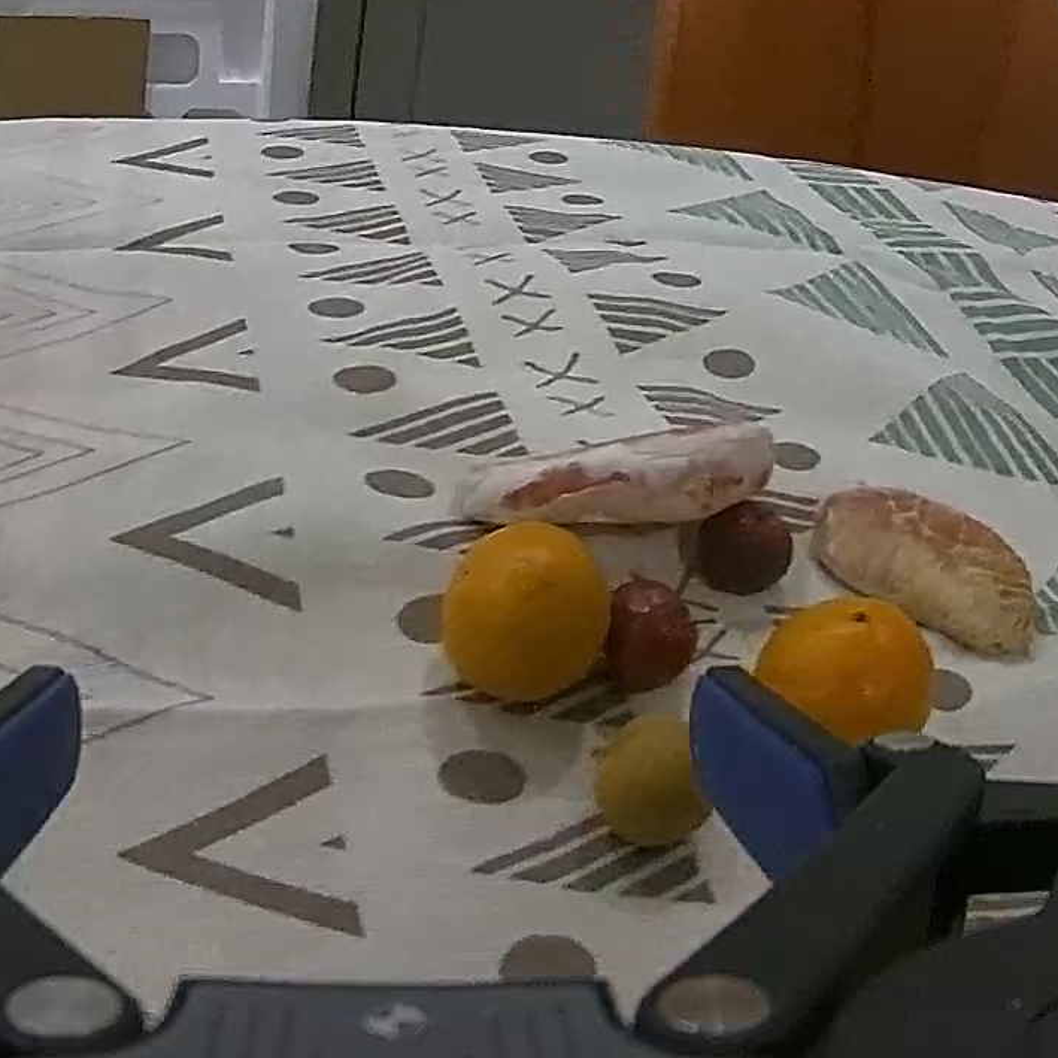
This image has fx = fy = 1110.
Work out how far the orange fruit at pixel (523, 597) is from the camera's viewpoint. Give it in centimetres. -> Roughly 22.4 centimetres from the viewpoint.
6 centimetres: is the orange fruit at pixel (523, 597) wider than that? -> No.
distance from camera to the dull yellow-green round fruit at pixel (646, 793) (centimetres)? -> That's 20.1 centimetres.
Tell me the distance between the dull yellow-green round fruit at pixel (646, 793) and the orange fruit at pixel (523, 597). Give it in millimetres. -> Somewhere around 48 millimetres.
